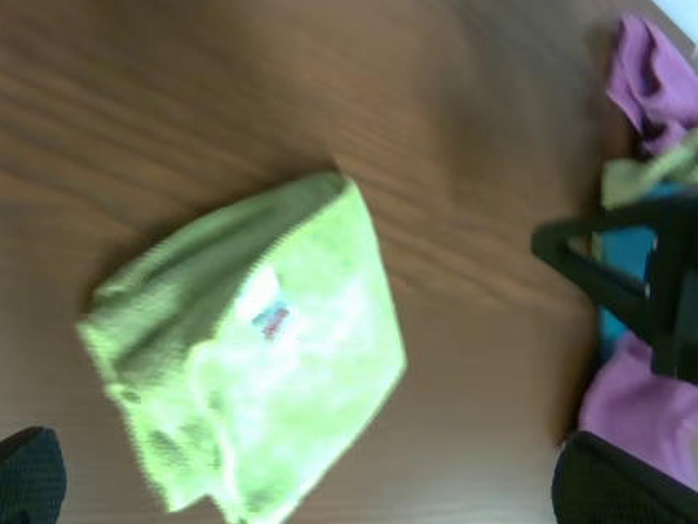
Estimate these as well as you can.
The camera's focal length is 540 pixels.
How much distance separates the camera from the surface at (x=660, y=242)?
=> Maybe 22.5 cm.
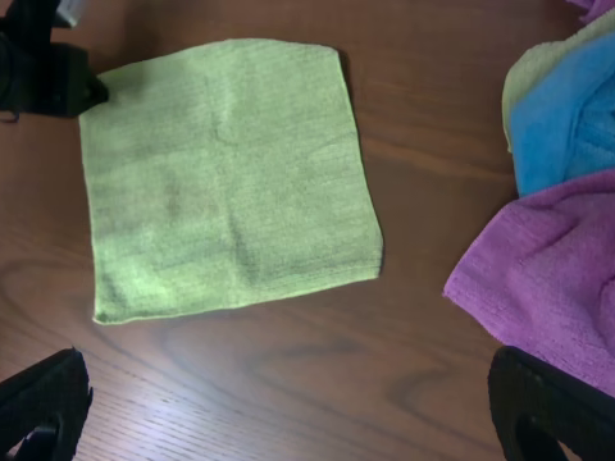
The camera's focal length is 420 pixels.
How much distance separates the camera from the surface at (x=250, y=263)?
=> Maybe 41.4 cm.
